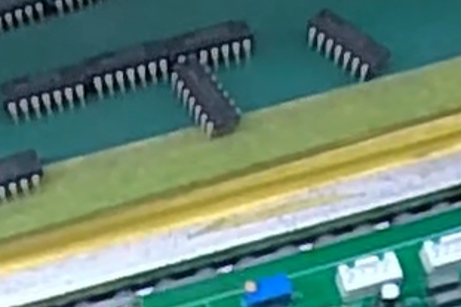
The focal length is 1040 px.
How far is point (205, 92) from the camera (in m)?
0.228
